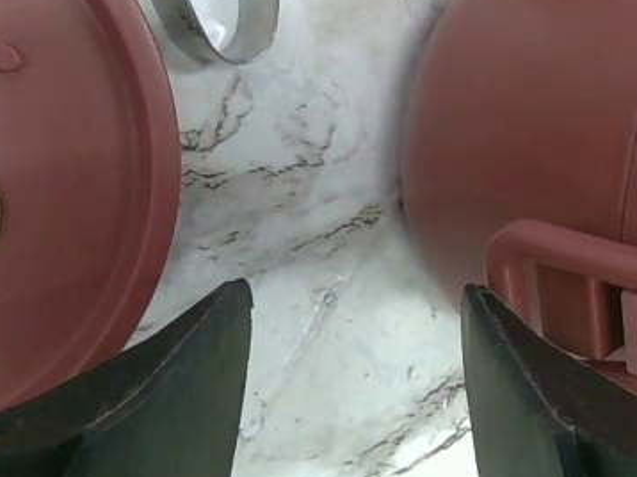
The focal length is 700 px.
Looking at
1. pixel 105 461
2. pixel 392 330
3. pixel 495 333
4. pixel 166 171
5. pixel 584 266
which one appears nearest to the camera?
pixel 105 461

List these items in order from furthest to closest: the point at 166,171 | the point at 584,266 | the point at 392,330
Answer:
1. the point at 392,330
2. the point at 166,171
3. the point at 584,266

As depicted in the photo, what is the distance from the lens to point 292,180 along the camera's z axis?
200 mm

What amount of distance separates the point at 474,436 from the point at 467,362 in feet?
0.05

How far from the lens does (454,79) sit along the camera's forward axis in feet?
0.59

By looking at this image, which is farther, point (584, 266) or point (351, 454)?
point (351, 454)

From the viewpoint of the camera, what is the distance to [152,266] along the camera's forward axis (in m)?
0.17

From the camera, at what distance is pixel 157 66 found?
0.16 metres

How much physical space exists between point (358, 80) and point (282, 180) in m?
0.04

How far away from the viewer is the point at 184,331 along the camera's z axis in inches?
4.54

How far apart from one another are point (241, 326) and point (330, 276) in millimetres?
79

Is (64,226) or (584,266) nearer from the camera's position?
(584,266)

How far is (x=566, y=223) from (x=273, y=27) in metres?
0.09

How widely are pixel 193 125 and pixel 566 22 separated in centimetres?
9.6

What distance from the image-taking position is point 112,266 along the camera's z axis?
0.17 m

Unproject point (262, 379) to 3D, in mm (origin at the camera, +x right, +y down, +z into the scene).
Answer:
(-16, 42, 211)

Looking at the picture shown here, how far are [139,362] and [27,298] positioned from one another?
73mm

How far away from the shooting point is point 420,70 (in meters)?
0.20

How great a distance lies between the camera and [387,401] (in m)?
0.24

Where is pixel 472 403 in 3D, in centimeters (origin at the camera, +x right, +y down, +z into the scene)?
(2.8, 3.0, 12.6)

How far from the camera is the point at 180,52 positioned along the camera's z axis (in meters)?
0.18

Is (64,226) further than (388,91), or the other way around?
(388,91)

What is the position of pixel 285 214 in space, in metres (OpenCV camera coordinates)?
(-0.009, -0.007, 0.202)
